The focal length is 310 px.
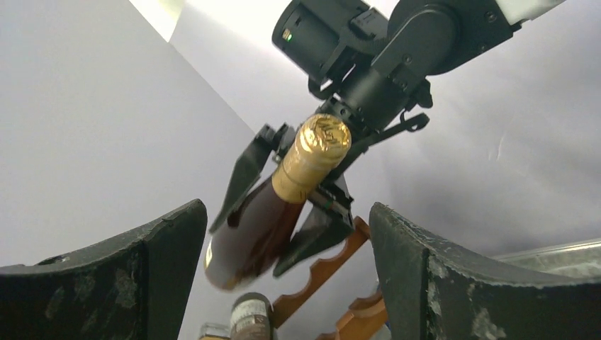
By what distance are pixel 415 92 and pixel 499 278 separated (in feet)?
0.65

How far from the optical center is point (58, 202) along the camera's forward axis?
573 millimetres

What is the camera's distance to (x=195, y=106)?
792 mm

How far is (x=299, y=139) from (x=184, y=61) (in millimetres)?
783

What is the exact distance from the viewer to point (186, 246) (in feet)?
0.40

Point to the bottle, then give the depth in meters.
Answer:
(283, 205), 0.214 meters

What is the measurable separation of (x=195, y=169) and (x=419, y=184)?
513 mm

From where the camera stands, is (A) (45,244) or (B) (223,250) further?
(A) (45,244)

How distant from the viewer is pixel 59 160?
0.60 metres

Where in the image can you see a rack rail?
[322, 273]

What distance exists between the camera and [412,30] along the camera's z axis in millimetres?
187

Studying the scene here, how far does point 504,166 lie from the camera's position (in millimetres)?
545

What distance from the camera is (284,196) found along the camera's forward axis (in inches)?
8.02

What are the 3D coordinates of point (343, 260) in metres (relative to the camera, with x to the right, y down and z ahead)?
(0.081, 0.163, 0.563)

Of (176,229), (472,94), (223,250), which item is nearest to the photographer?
(176,229)

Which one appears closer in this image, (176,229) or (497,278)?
(497,278)

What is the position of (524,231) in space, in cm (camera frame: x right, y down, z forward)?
(44.3, 11.7, 59.5)

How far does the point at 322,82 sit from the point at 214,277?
0.677ft

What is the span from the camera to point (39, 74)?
25.11 inches
